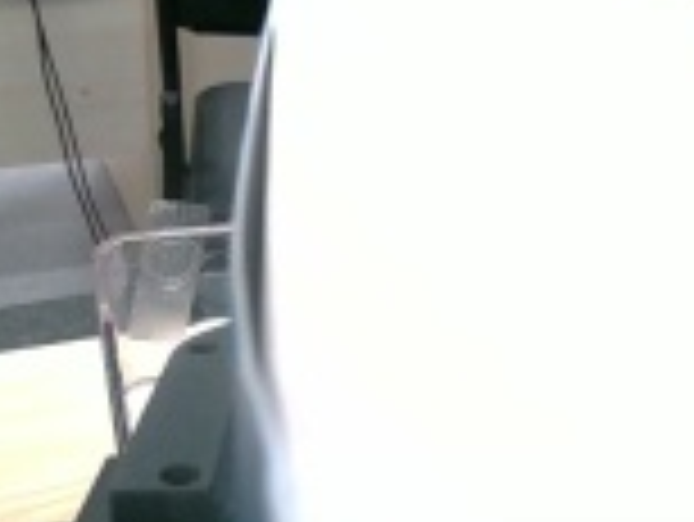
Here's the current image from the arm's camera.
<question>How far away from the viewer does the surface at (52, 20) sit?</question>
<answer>~1.470 metres</answer>
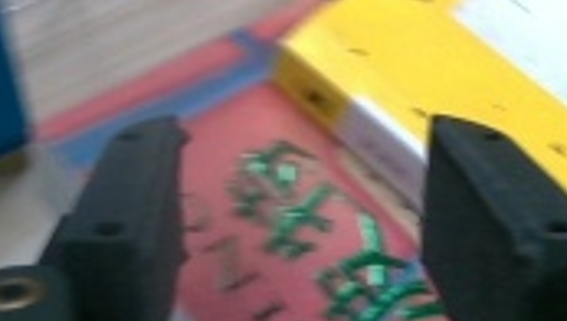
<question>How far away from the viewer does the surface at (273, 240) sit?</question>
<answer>~0.148 metres</answer>
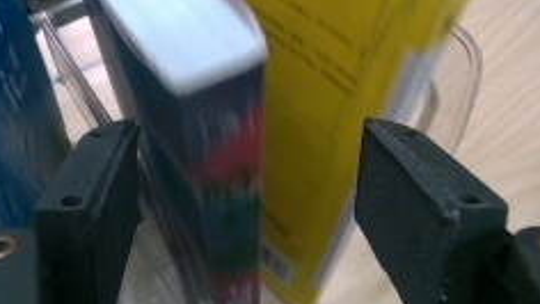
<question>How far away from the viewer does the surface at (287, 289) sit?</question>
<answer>~0.288 metres</answer>
